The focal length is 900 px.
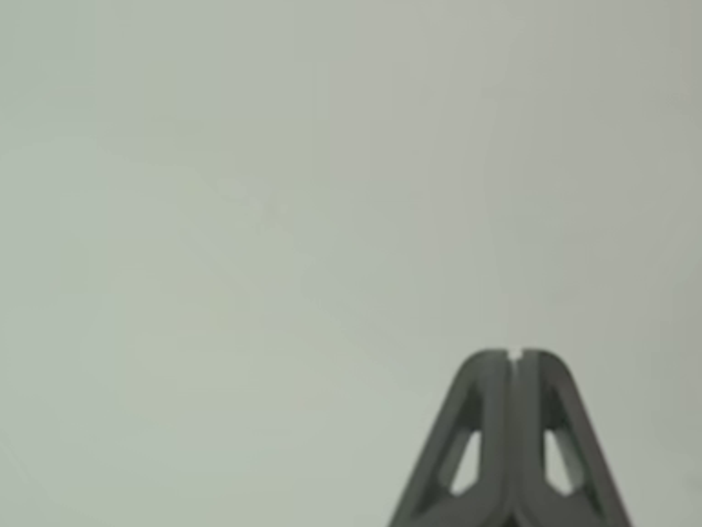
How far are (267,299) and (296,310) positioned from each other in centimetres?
2.4

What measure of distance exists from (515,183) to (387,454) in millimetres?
290

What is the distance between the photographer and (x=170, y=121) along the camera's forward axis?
0.678 m

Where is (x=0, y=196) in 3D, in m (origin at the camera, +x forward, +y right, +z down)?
(0.719, -0.252, -0.048)

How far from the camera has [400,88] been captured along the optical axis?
25.42 inches

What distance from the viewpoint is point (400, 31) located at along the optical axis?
0.626 meters

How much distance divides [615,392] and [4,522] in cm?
57.8

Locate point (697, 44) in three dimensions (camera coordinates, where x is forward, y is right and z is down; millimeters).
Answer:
(605, 240, -155)

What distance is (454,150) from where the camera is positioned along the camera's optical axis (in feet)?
2.183

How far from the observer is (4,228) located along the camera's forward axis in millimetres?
733

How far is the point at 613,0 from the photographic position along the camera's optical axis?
1.960ft

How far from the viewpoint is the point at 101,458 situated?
2.764 feet

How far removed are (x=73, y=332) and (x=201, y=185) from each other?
0.580ft

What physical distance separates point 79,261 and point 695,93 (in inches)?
19.03

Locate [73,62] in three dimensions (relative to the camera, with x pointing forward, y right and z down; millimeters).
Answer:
(662, -184, -135)

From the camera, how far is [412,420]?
0.796 metres

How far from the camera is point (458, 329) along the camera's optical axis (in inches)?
29.21

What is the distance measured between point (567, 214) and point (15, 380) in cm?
47.8
